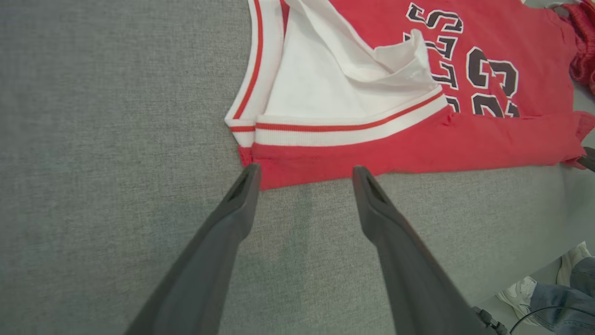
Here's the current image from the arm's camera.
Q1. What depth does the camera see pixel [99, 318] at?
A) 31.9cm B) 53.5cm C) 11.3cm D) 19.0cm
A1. C)

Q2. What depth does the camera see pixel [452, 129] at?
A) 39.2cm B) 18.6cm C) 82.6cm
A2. B)

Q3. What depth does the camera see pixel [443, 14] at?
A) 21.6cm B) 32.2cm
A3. A)

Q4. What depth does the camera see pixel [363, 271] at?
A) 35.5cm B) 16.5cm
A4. B)

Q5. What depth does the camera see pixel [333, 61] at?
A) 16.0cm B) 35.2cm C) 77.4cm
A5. A)

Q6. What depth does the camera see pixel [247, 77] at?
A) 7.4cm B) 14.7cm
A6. B)

